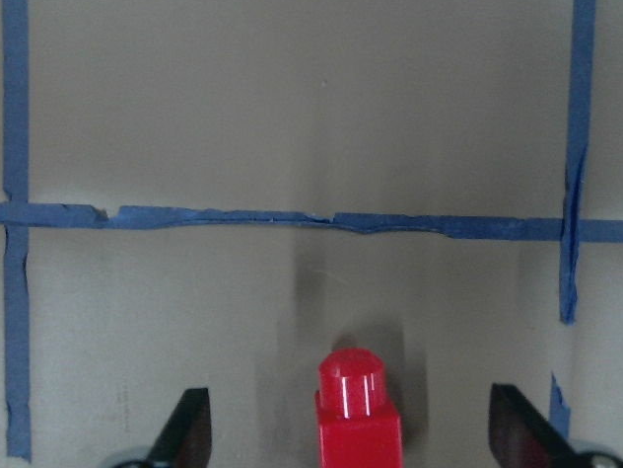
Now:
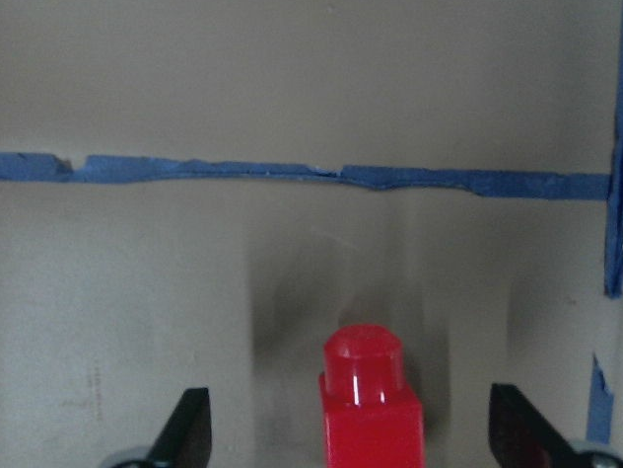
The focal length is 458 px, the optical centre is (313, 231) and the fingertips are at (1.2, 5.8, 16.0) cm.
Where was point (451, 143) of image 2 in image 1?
[426, 194]
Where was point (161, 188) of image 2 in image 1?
[182, 233]
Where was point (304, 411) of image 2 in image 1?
[302, 423]
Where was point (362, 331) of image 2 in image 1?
[351, 354]
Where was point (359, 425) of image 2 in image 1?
[348, 435]
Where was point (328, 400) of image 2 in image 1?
[322, 413]
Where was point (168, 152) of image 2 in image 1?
[187, 202]
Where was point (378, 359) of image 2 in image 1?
[364, 378]
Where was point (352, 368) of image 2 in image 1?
[342, 386]
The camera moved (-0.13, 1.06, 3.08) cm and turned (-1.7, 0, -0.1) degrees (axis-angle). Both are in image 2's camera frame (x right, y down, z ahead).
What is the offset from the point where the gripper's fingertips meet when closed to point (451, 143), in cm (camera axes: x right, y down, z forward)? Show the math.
Match in image 1: (426, 194)
Lens distortion: small
With the camera's turn undone = (426, 194) rotated by (1.7, 0, 0.1) degrees = (426, 180)
Shift in y = 180 - 143 = 37 px
Pixels from centre = 180 - 231 = -51 px
Depth = (focal length * move down - pixels from centre * move ahead) / shift = (458 * 1.06 - (-51) * 3.08) / 37 = (485.48 - (-157.08)) / 37 = 642.56 / 37 = 17.4 cm
Right of the camera = (x - centre x) * depth / focal length = (451 - 313) * 17.4 / 458 = 5.2 cm
Down from the camera = (y - centre y) * depth / focal length = (143 - 231) * 17.4 / 458 = -3.3 cm
From the fingertips = (right, down, depth) - fingertips = (5.2, -3.3, 17.4) - (1.2, 5.8, 16.0) = (4.0, -9.1, 1.4) cm
Would the fingertips close on that exact spot? no
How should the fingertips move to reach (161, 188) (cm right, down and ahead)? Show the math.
Match in image 1: (182, 233)
Lens distortion: small
With the camera's turn undone = (182, 233) rotated by (1.7, 0, 0.1) degrees = (182, 219)
Shift in y = 219 - 188 = 31 px
Pixels from centre = 219 - 231 = -12 px
Depth = (focal length * move down - pixels from centre * move ahead) / shift = (458 * 1.06 - (-12) * 3.08) / 31 = (485.48 - (-36.96)) / 31 = 522.44 / 31 = 16.9 cm
Right of the camera = (x - centre x) * depth / focal length = (161 - 313) * 16.9 / 458 = -5.6 cm
Down from the camera = (y - centre y) * depth / focal length = (188 - 231) * 16.9 / 458 = -1.6 cm
From the fingertips = (right, down, depth) - fingertips = (-5.6, -1.6, 16.9) - (1.2, 5.8, 16.0) = (-6.8, -7.4, 0.9) cm
Would the fingertips close on that exact spot? no
